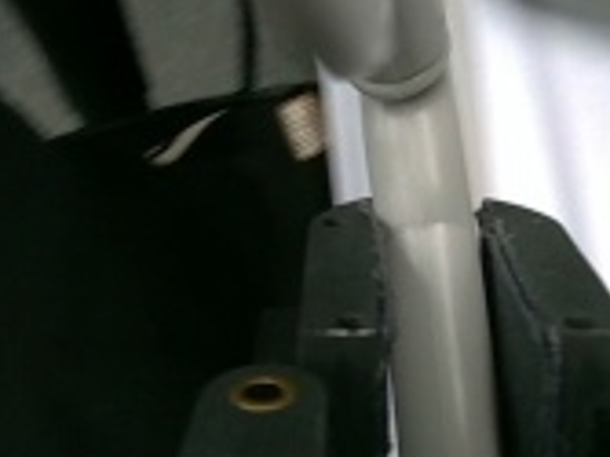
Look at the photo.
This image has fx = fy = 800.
Tell me which of the point at (604, 246) and the bar near (421, 148) is more distant from the lens. Answer: point at (604, 246)
Compute the depth of the point at (1, 49) in camera coordinates. (in mm) No need to be exact. Number only. Answer: 1695
Looking at this photo, would you say the point at (188, 89) is nearer to the camera than the point at (136, 254)? Write 1 for yes and 0 for no. Answer: 0
Which is nearest the camera out of the point at (27, 155) and the point at (454, 360)? Answer: point at (454, 360)
Estimate the camera's range to the point at (180, 31). (in mm) No need to be exact. Number only. Answer: 1438
